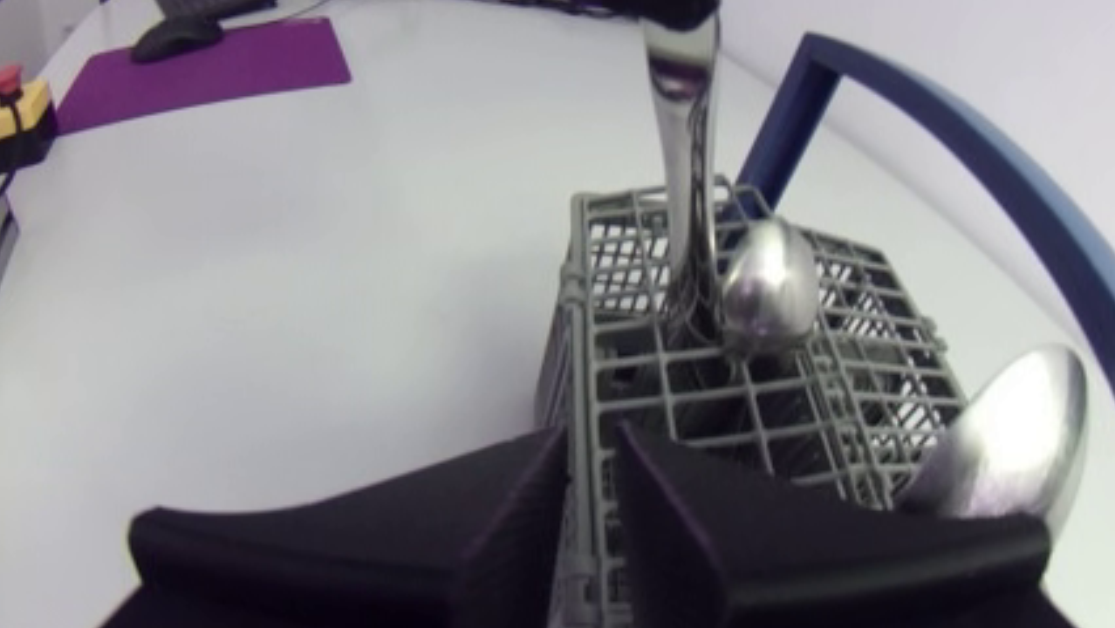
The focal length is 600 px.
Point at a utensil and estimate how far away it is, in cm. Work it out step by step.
Location: (770, 283)
Edges: (769, 218), (769, 351)
Span in pixels = 351 - 218 = 133 px
Real span ≈ 4.1 cm
Distance = focal length * real span / span in pixels = 600 * 4.1 / 133 = 18.5 cm
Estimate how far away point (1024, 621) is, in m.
0.03
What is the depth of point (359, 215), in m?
0.39
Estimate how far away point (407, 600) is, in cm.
3.5
